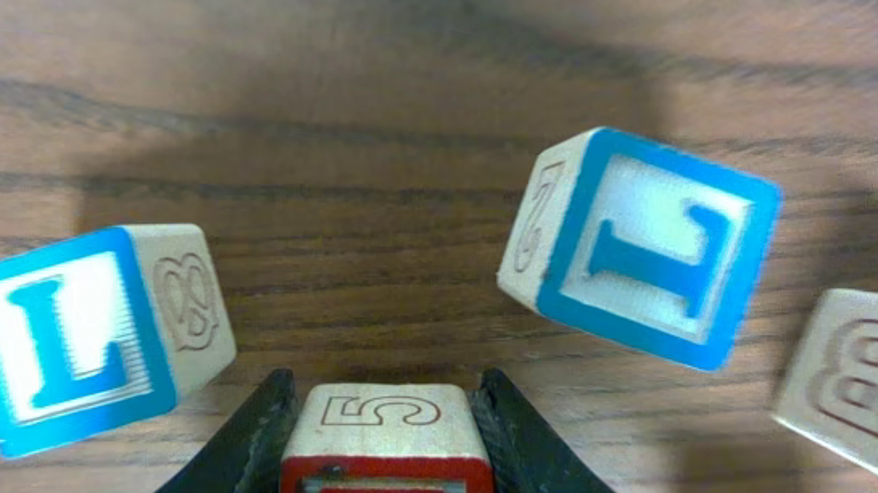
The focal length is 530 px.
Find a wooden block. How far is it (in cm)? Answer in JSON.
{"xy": [385, 448], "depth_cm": 7.2}
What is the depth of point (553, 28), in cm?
10.8
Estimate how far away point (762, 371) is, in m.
0.106
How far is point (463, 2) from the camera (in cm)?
10.9
